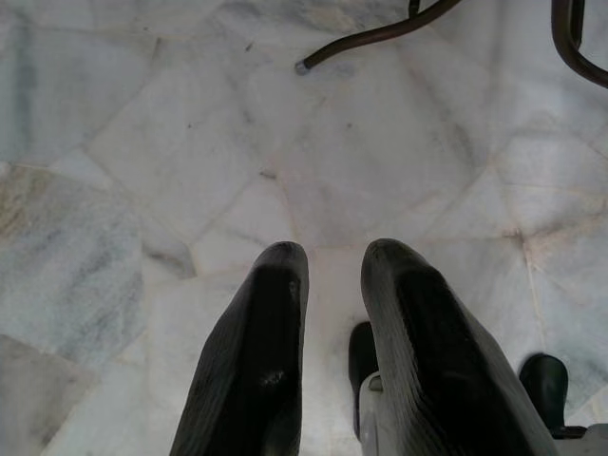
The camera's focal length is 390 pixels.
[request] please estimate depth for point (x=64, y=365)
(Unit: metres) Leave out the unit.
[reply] 0.73
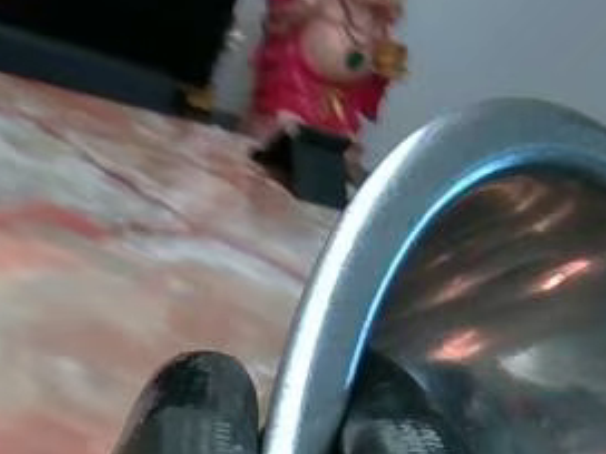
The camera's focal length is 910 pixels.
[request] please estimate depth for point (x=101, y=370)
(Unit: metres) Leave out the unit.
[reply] 0.43
